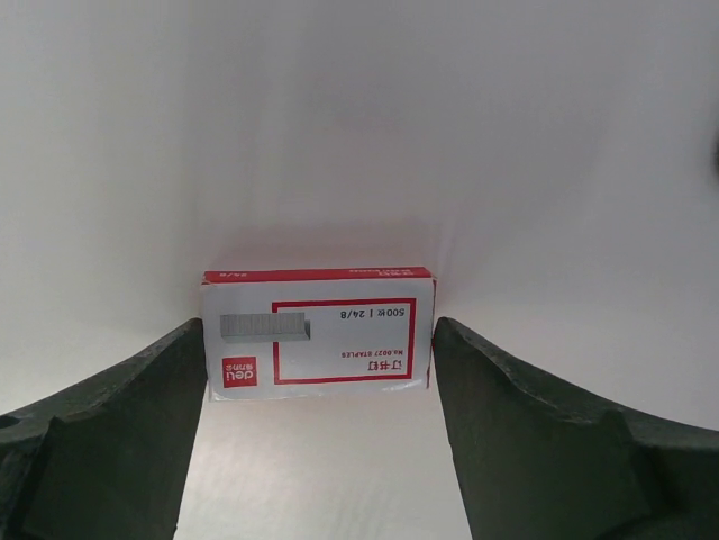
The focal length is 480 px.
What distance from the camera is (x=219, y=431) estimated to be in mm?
160

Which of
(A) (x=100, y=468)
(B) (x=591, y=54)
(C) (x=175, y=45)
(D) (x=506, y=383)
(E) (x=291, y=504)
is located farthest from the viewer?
(E) (x=291, y=504)

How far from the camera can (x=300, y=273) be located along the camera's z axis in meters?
0.145

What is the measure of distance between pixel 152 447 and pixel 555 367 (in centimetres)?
13.8

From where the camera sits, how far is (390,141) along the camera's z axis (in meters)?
0.145

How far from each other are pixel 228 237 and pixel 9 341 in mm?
75

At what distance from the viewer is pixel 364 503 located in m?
0.177

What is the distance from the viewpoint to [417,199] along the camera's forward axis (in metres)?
0.151

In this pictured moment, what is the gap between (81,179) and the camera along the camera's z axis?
0.132 metres

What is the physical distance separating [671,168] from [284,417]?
0.152 m

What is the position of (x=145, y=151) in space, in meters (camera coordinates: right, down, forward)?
(-0.061, -0.034, 0.133)

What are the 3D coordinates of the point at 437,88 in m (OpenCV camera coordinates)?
(0.023, -0.053, 0.143)

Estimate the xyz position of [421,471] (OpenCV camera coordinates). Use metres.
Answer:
(0.022, 0.074, 0.178)

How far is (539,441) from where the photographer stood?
0.079 m

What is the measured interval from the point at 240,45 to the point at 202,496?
147mm

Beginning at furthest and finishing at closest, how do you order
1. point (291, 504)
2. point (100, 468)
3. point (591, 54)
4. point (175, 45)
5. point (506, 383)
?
point (291, 504), point (591, 54), point (175, 45), point (506, 383), point (100, 468)

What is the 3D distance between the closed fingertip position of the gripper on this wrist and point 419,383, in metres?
0.036

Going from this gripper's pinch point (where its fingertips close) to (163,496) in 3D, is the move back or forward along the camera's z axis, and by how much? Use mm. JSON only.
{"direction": "back", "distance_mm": 47}

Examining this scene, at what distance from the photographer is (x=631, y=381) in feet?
0.603

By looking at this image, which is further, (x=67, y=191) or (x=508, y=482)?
(x=67, y=191)

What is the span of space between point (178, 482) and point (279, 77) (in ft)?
0.360

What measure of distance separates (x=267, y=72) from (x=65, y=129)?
5.9cm

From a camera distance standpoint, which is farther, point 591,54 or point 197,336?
point 591,54

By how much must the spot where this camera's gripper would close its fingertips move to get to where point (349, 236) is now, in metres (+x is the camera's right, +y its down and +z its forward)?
(0.009, -0.028, 0.002)

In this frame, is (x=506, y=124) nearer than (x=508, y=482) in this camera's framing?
No

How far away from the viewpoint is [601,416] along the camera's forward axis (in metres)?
0.077

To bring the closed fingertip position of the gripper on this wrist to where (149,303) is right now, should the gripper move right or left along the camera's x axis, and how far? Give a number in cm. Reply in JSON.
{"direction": "left", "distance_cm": 5.2}
